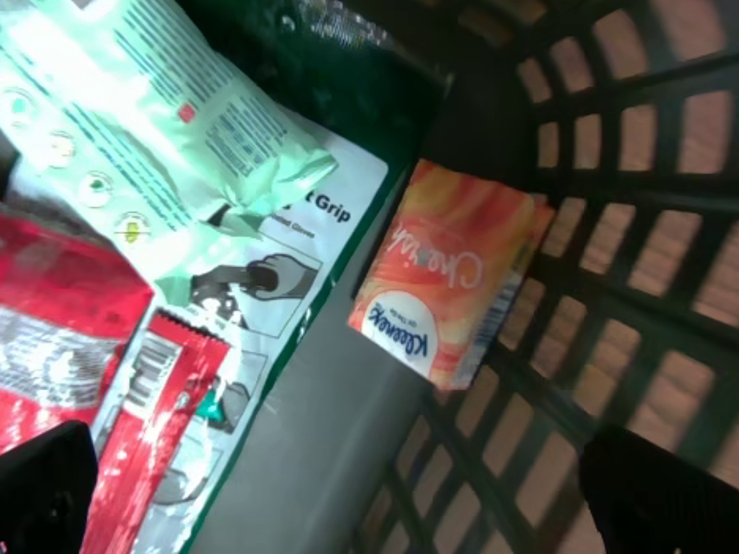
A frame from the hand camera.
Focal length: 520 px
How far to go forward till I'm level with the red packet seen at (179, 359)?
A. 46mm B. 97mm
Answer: B.
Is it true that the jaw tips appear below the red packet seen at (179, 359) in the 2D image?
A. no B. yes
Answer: B.
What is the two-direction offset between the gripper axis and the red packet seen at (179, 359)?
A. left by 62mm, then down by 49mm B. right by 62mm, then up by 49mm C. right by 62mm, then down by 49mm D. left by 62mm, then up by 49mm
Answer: A.
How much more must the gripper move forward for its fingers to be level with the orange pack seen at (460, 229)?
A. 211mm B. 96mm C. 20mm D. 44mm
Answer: B.
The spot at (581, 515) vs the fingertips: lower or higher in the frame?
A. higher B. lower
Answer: B.
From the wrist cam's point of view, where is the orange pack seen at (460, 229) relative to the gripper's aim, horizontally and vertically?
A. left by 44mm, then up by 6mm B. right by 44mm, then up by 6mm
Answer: B.
